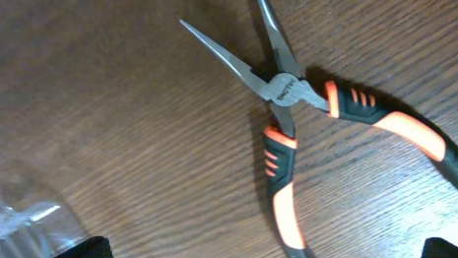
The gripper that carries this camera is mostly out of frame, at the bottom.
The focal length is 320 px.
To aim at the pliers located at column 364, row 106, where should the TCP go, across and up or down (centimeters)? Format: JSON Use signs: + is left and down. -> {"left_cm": -4.6, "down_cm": -2.2}
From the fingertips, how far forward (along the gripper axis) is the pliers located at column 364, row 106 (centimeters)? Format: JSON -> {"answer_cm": 7.0}
